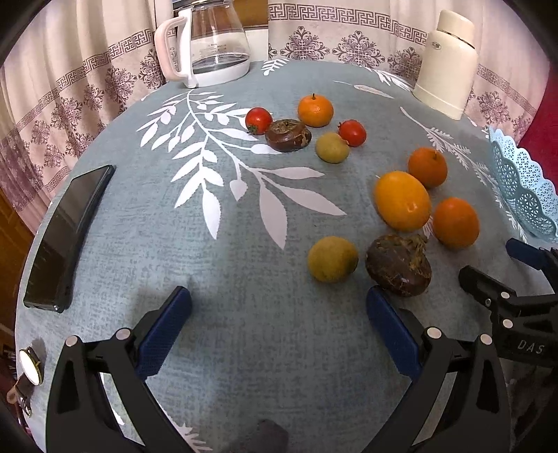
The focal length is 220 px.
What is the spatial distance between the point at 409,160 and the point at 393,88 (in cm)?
31.2

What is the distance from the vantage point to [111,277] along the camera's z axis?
0.371ft

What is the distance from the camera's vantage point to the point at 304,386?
0.08 m

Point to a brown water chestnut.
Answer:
[398, 265]

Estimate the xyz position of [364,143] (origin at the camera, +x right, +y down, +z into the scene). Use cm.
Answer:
(9.1, -8.8, 19.8)

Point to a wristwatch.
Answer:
(30, 366)

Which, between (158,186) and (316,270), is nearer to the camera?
(316,270)

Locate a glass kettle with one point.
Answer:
[209, 42]

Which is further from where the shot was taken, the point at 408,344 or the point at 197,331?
the point at 197,331

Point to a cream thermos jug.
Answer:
(448, 59)

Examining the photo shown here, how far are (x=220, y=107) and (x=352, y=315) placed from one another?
27.9cm

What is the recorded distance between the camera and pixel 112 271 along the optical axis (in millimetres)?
116

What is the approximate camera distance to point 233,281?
11.6 cm

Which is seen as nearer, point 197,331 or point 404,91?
point 197,331

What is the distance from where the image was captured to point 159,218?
143 mm

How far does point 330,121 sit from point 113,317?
0.27m

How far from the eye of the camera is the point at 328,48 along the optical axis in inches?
16.53

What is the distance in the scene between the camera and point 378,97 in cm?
27.5

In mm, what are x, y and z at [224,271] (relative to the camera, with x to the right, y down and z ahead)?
(-31, 25, 120)

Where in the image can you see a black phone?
[66, 237]

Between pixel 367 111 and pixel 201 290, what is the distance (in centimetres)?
28.5

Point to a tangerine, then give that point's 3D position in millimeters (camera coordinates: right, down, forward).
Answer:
(315,110), at (40, -122, 197)

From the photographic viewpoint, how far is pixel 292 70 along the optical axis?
1.146ft
